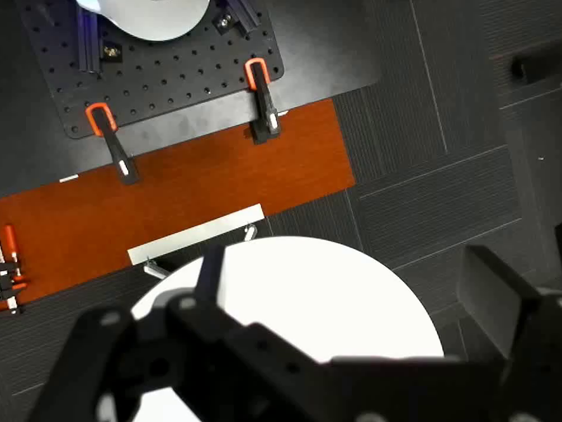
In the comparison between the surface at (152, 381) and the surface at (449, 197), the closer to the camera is the surface at (152, 381).
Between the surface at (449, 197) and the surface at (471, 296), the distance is five feet.
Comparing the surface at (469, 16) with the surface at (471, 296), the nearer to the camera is the surface at (471, 296).
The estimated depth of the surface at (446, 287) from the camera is five feet.
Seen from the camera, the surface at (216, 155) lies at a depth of four feet.
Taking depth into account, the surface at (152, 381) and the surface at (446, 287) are five feet apart.
